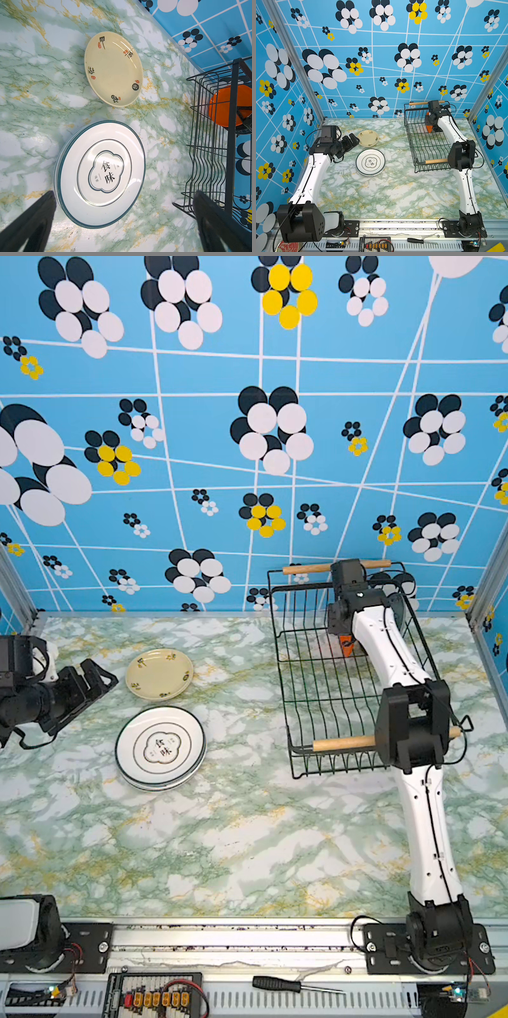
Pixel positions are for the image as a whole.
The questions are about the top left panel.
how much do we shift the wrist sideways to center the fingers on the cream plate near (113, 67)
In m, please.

For the cream plate near (113, 67): 0.019 meters to the left.

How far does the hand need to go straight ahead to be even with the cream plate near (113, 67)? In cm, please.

27.7 centimeters ahead.

